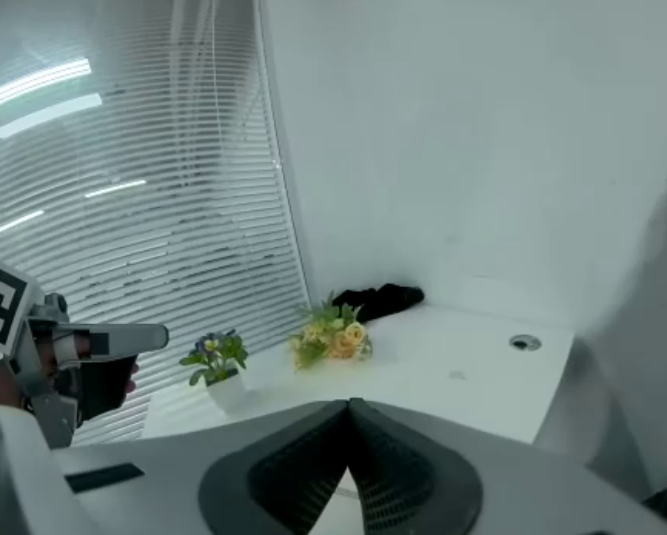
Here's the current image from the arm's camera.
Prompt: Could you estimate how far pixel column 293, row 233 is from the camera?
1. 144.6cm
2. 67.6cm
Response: 2

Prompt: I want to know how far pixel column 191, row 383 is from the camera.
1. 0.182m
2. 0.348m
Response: 2

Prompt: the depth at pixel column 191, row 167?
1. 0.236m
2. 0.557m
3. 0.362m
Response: 2

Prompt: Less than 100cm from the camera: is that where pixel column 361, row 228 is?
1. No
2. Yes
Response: 2

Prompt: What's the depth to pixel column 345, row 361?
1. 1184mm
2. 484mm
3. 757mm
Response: 2

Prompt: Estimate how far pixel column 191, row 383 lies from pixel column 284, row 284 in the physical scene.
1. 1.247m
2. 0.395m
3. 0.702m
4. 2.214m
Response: 2

